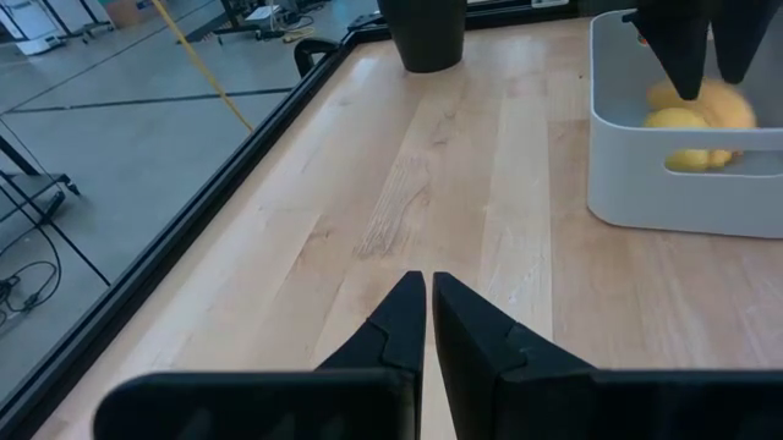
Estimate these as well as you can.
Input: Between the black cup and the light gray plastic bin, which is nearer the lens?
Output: The light gray plastic bin.
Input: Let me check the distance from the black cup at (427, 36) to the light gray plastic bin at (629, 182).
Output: 34.0 cm.
